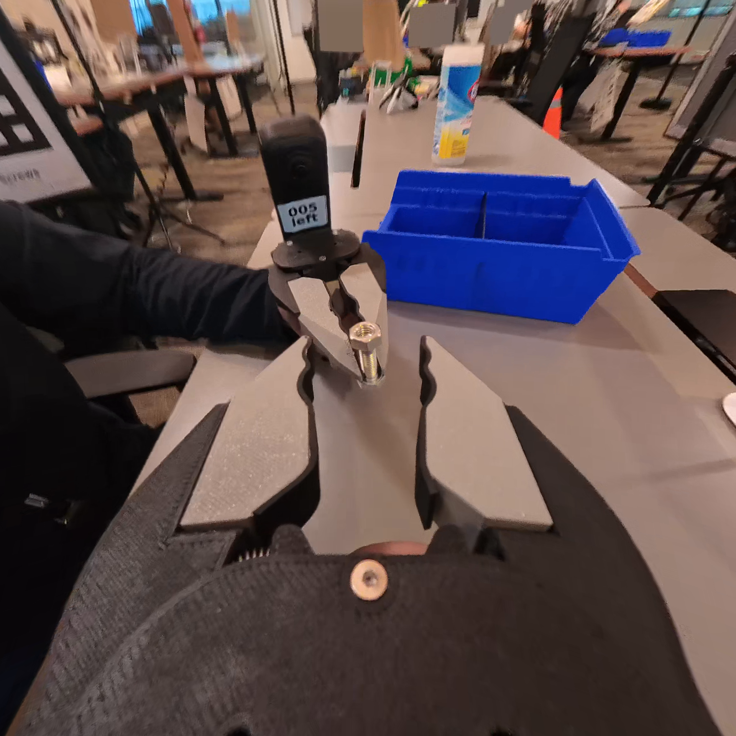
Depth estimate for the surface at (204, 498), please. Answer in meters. 0.066 meters
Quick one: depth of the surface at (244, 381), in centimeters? 34.5 centimeters
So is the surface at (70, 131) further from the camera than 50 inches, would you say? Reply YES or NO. NO
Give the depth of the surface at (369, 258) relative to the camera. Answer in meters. 0.250 meters
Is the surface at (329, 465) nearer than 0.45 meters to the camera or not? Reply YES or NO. YES
